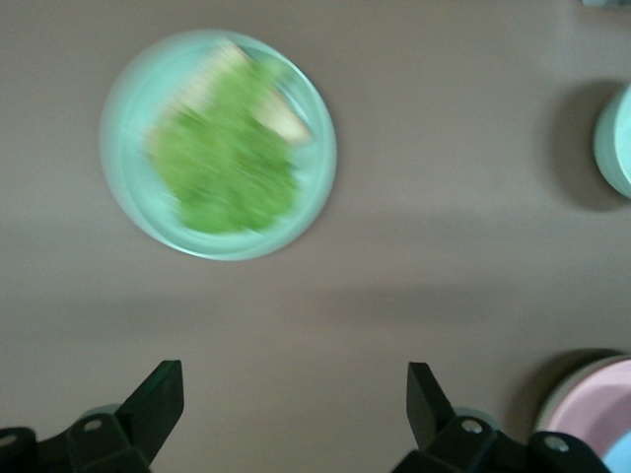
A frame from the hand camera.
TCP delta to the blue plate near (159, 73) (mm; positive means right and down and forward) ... -133, -197, +195
